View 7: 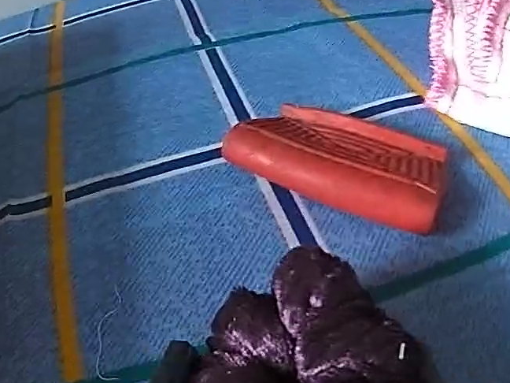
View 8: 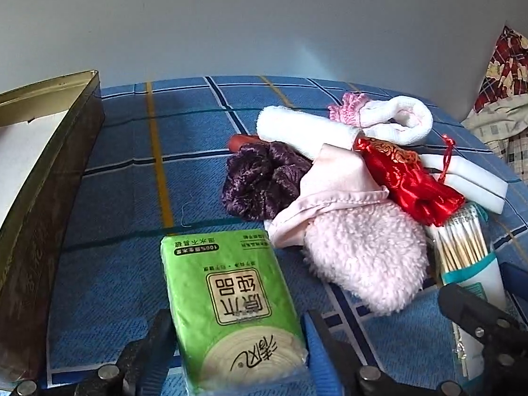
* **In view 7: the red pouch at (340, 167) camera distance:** 154 mm
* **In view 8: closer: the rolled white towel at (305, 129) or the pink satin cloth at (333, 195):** the pink satin cloth
